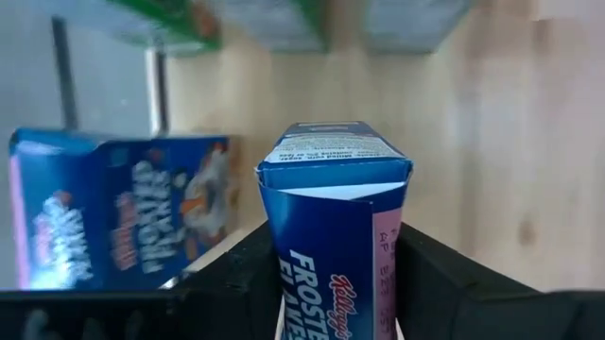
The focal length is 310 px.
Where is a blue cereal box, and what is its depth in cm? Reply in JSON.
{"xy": [333, 173], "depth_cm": 7.2}
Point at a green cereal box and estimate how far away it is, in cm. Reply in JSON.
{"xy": [285, 23], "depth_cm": 14.4}
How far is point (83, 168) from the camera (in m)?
0.11
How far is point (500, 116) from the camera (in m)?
0.22
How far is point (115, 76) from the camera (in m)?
0.29
